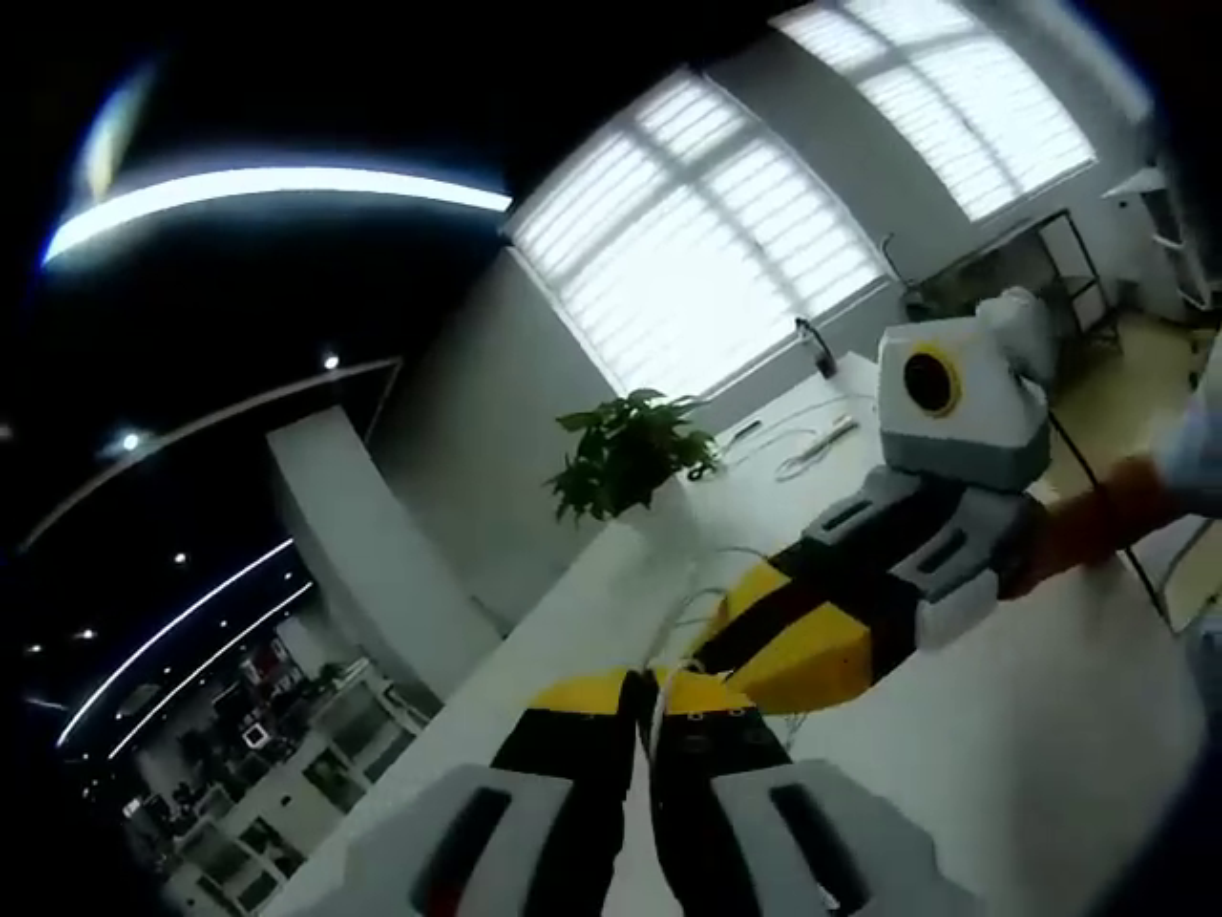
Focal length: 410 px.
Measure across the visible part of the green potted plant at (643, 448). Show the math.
True size ≈ 34.4 cm
Endpoints: (554, 477), (702, 430)
Size in the image = √((702 − 554)² + (477 − 430)²) = 155 px
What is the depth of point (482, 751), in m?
0.507
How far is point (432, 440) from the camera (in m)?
3.182
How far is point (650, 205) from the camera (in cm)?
202.2
